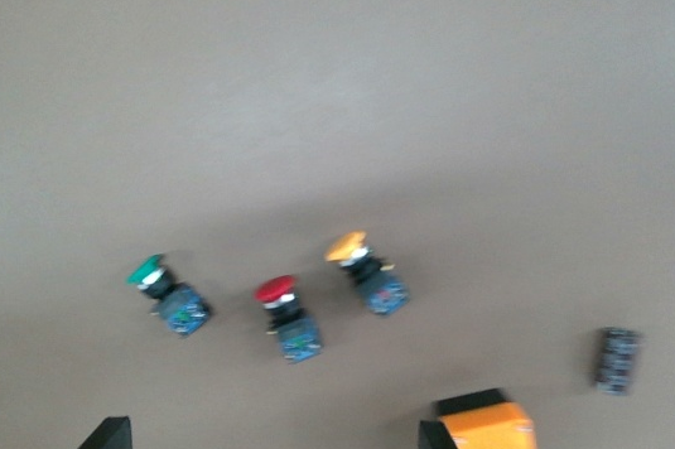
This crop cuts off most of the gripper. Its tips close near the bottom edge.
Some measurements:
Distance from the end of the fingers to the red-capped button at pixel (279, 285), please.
I'd put it at 30.0 centimeters.
